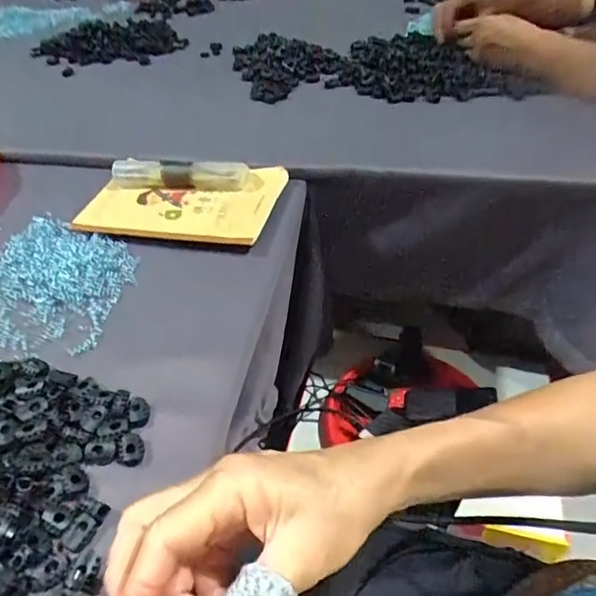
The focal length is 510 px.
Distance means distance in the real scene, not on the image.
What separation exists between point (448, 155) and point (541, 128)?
165 mm

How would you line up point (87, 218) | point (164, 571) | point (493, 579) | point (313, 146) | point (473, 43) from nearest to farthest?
point (164, 571), point (493, 579), point (87, 218), point (473, 43), point (313, 146)

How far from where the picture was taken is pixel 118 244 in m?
0.540

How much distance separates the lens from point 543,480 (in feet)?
0.963

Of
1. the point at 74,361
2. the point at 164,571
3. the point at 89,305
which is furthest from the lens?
the point at 89,305

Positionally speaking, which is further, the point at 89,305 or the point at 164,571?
the point at 89,305

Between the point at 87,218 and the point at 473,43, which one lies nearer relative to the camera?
the point at 87,218

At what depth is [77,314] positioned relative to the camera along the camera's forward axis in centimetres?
46.9

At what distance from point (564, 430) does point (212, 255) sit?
0.349 metres

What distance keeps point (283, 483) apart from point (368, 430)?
21.39 inches

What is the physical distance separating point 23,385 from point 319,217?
1.329 ft

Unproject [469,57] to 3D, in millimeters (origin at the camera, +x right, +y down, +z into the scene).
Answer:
(262, -367, 780)

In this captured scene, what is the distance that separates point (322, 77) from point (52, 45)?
1.978ft

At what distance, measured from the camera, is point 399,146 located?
2.987 ft

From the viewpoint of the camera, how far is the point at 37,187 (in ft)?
2.058

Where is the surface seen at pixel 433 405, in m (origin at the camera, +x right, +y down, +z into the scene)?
(0.198, 0.157, 0.747)

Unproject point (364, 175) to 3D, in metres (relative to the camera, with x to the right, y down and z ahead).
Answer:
(0.077, -0.141, 0.589)

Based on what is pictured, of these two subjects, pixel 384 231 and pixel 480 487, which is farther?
pixel 384 231

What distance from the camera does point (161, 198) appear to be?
57.9cm

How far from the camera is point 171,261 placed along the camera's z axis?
1.713ft

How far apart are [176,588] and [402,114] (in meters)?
0.719

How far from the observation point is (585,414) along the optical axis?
307mm

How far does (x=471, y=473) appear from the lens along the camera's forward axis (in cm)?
27.2
